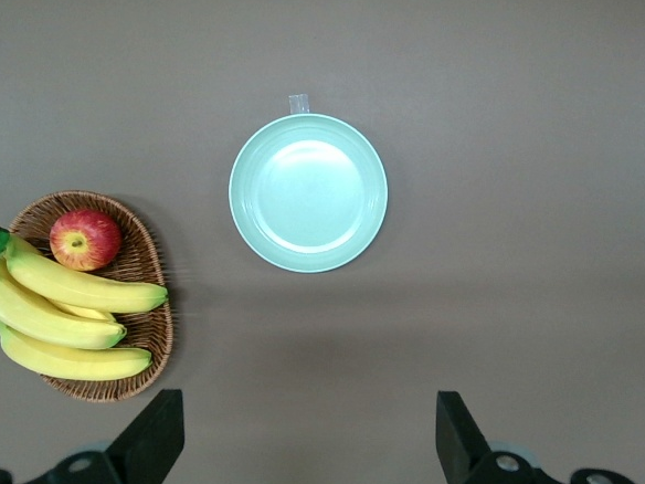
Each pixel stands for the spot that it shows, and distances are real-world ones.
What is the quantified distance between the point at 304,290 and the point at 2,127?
1.488 feet

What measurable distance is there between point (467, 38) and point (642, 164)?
0.275 meters

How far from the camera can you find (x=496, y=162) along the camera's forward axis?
538mm

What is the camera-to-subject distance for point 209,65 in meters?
0.549

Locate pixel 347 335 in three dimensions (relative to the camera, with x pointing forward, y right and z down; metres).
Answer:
(0.578, 0.034, 0.126)

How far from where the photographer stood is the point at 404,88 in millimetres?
535

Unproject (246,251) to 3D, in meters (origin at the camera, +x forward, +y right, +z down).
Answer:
(0.574, -0.100, 0.012)

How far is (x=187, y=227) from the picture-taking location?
57.5 cm

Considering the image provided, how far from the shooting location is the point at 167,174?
56.9cm

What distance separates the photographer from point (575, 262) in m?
0.546

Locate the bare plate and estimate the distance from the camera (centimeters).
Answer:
(309, 192), 55.2 centimeters

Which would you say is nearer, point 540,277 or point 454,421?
point 454,421

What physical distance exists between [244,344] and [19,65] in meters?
0.469

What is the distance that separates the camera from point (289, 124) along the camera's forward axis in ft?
1.742

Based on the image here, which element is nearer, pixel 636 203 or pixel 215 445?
pixel 636 203

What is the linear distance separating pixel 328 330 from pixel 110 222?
311 millimetres

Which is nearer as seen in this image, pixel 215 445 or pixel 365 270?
pixel 365 270

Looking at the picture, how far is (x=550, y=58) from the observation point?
518mm
